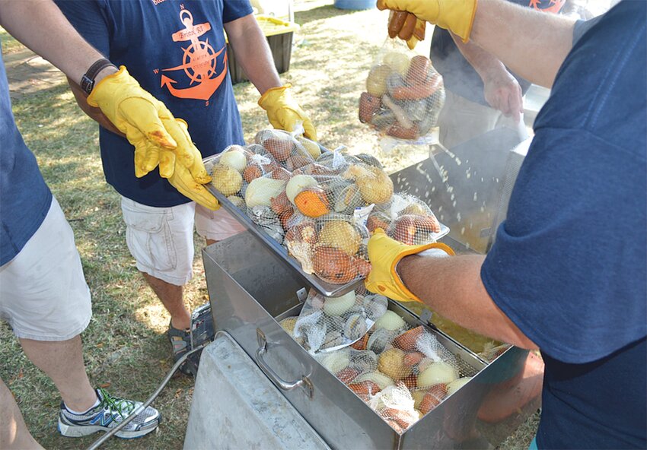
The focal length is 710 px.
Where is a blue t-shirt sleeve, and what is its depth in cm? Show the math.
Position in the image: (572, 246)
Edge pixels: (568, 360), (577, 130)
Span in pixels = sqrt((577 - 568)^2 + (360 - 130)^2) = 230 px
Physical span: about 31.2 cm
Depth = focal length * physical span / span in pixels = 710 * 31.2 / 230 = 96.3 cm
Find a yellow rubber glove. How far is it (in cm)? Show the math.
Position in the image: (144, 124)
Edge pixels: (101, 80), (199, 182)
Span in pixels = sqrt((199 - 101)^2 + (182 - 80)^2) = 141 px
Physical span: about 30.9 cm
Depth = focal length * physical span / span in pixels = 710 * 30.9 / 141 = 155.6 cm
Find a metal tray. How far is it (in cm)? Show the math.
Position in the image: (283, 251)
Edge pixels: (205, 187), (363, 278)
Span in pixels = sqrt((363 - 205)^2 + (278 - 187)^2) = 182 px
Physical span: about 37.0 cm
Depth = focal length * physical span / span in pixels = 710 * 37.0 / 182 = 144.3 cm
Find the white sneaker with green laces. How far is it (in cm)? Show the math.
Position in the image: (109, 418)
Edge pixels: (58, 419), (160, 416)
Span in pixels = sqrt((160 - 58)^2 + (419 - 416)^2) = 102 px
Physical span: about 27.3 cm
Depth = focal length * physical span / span in pixels = 710 * 27.3 / 102 = 190.0 cm
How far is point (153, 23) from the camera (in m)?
1.695
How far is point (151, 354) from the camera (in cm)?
215.0
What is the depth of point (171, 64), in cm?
175.3
